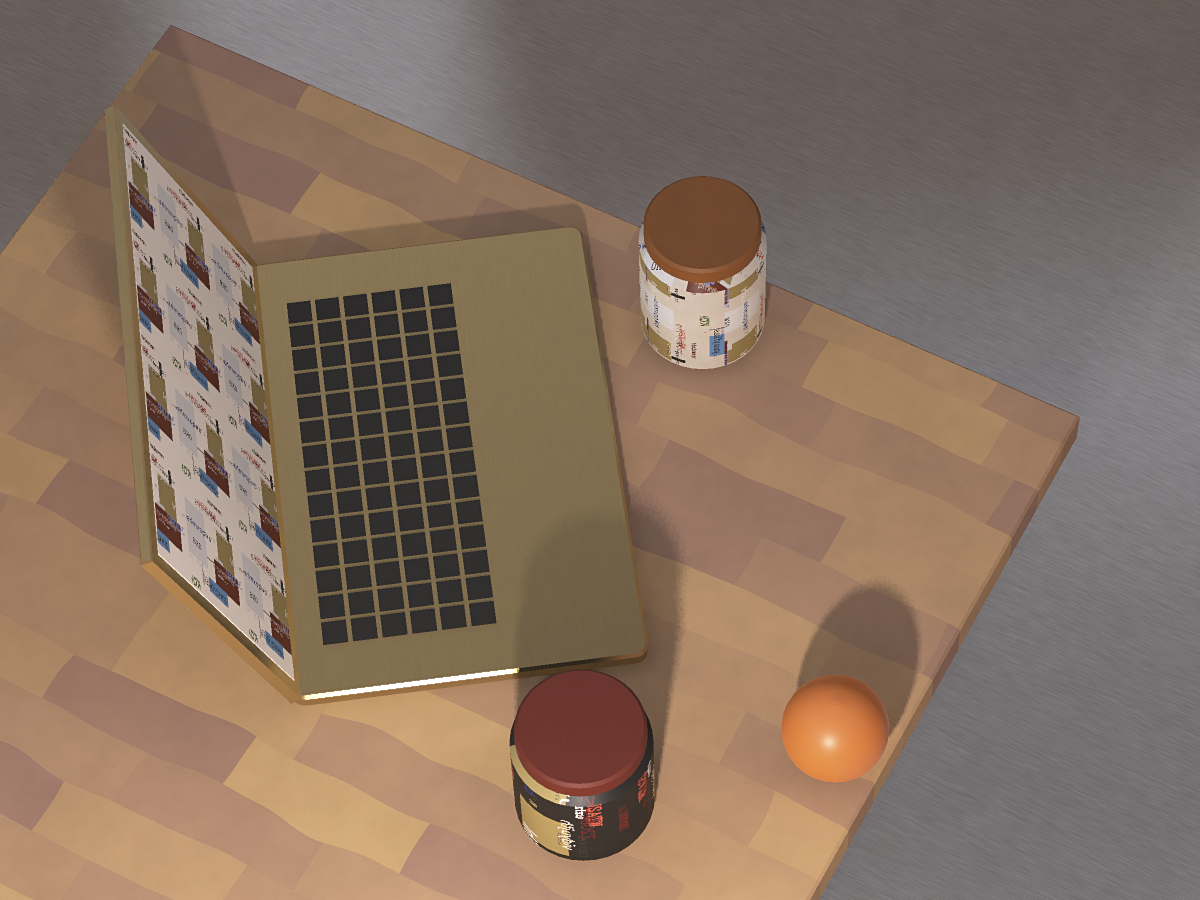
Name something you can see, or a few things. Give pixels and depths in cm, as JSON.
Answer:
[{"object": "ball", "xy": [835, 728], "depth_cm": 232.8}, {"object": "laptop", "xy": [372, 449], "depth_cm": 249.9}]

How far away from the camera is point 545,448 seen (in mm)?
2498

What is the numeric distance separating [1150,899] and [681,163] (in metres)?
0.825

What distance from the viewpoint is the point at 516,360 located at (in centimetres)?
253.4

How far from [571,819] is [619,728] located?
0.209 ft

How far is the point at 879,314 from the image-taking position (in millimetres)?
3386

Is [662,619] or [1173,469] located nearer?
[662,619]

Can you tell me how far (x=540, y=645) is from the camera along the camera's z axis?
242.1 centimetres

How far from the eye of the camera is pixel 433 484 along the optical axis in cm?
248.4

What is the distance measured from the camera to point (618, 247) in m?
2.594

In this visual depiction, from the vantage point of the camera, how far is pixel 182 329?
2403 millimetres

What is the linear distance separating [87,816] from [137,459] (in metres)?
0.250

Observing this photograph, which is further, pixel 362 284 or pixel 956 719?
pixel 956 719

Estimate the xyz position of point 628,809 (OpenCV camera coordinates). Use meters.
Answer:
(0.017, 0.218, 2.311)

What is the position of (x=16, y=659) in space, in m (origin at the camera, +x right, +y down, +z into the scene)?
(-0.373, 0.134, 2.439)

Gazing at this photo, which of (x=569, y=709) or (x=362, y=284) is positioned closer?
(x=569, y=709)

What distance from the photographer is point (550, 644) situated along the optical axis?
2.422 metres

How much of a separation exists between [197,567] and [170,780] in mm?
165
